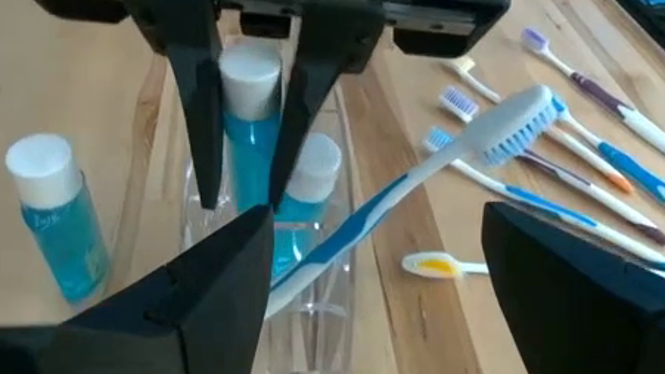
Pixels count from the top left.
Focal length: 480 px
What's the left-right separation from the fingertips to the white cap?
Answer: 42 millimeters left
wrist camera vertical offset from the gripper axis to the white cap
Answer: 15 millimeters up
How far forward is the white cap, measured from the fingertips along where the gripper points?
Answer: 64 millimeters
